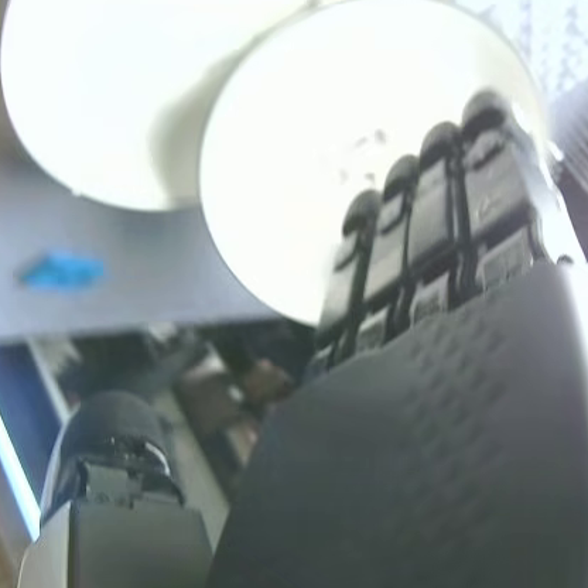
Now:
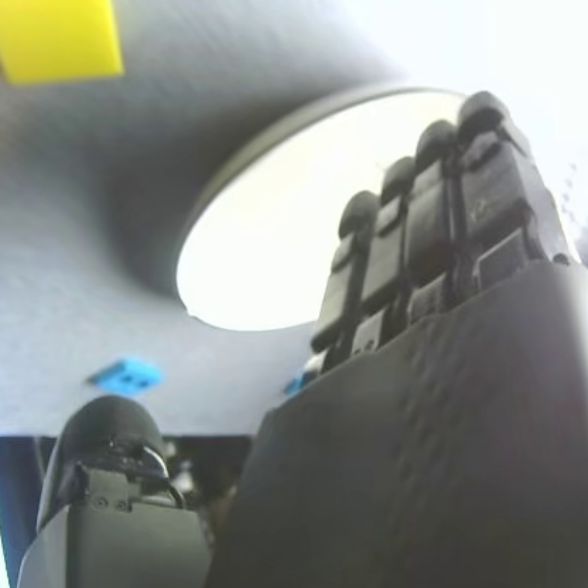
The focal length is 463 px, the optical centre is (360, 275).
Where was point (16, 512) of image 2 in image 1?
[19, 408]
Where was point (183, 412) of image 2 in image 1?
[155, 301]
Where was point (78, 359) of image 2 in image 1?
out of view
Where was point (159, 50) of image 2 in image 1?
out of view
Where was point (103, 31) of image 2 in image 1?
out of view
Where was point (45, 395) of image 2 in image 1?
out of view
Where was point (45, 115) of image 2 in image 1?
out of view
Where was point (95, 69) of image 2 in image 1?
out of view
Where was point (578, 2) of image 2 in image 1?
out of view
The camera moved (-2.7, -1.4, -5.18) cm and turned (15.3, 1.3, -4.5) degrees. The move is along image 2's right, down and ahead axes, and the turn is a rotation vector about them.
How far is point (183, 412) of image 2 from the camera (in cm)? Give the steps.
Same point in image 1: (155, 301)
Lens distortion: small
Corrected for the turn = (155, 301) rotated by (-15.3, -1.3, 4.5) degrees = (125, 413)
Parallax in x = 125 − 183 = -58 px
Pixels from centre = 125 − 360 = -235 px
Depth = (focal length × move right − pixels from centre × move ahead) / parallax = (463 × (-2.7) − (-235) × (-5.18)) / (-58) = (-1250.1 − 1217.3) / (-58) = -2467.4 / (-58) = 42.5 cm
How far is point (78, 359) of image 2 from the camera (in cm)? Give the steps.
Same point in image 1: out of view, so can't triangulate
Estimated depth ≈ 27.8 cm
